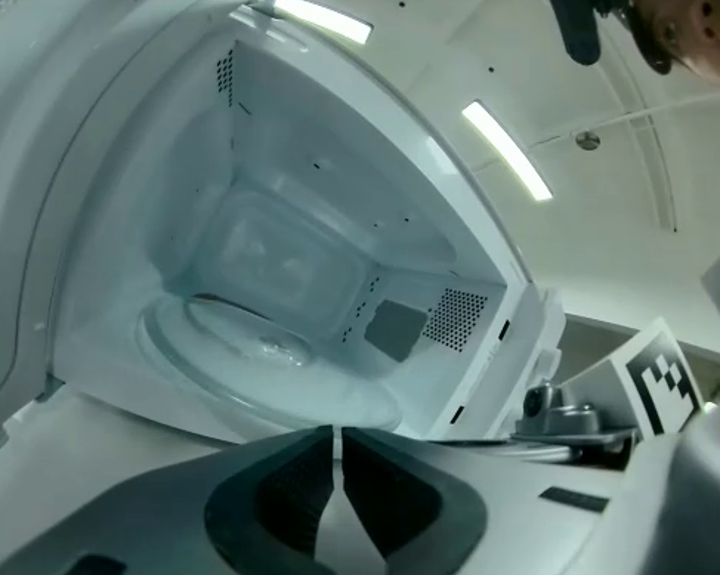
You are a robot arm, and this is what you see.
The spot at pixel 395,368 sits 10.4 in from the camera.
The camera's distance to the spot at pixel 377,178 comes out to 7.8 in.
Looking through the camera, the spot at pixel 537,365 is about 8.2 in away.
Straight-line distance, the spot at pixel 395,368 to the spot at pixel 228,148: 12.3 in.
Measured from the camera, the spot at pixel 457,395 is 7.8 in away.
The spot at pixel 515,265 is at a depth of 8.2 in.
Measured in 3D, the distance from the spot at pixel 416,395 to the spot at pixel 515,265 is 6.7 in.
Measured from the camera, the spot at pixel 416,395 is 8.8 in away.
